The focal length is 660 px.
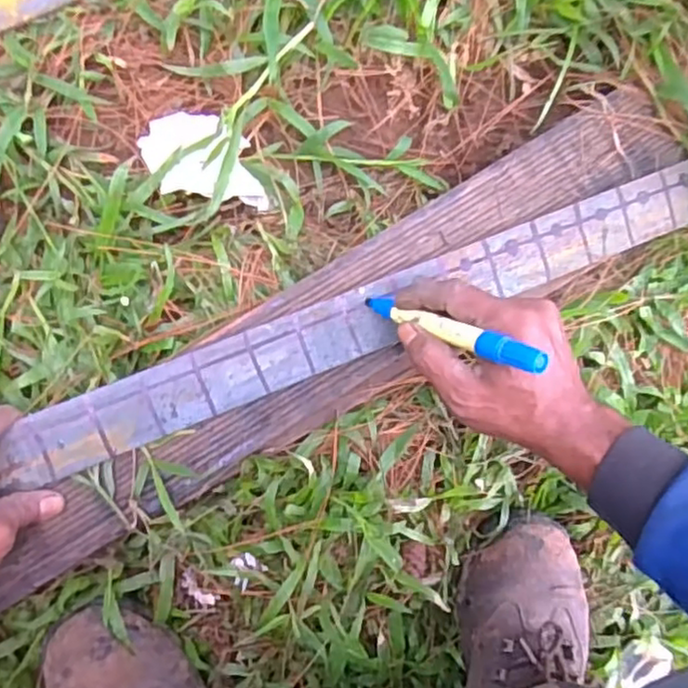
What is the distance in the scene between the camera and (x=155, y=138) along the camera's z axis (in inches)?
20.31

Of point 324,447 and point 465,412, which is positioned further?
point 324,447

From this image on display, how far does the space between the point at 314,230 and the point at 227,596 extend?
30.6 centimetres

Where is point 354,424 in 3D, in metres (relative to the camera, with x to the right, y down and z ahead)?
(0.009, 0.065, 0.530)

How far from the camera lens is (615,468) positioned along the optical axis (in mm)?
377

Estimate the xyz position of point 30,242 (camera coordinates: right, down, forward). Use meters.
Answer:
(-0.239, -0.077, 0.502)

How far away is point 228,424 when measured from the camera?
48.9 centimetres

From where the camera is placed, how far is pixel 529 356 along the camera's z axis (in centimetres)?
37.5

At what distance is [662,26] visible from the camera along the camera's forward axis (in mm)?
513

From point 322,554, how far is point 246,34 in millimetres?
408

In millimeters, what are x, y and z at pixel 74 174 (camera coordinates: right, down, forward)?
(-203, -128, 501)

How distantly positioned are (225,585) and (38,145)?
0.369 metres

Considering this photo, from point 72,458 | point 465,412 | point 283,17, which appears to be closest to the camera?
point 465,412

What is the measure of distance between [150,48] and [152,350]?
23.3 centimetres

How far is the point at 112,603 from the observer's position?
19.17 inches

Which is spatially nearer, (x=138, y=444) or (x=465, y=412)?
(x=465, y=412)

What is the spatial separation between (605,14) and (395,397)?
34.3 cm

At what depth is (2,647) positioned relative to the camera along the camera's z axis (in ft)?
1.628

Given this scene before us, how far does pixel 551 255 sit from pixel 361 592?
314 mm

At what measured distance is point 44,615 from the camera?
19.15 inches

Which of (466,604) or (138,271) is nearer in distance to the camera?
(138,271)

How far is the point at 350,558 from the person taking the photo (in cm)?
54.3

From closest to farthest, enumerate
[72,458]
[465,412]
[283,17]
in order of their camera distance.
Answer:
[465,412] → [72,458] → [283,17]
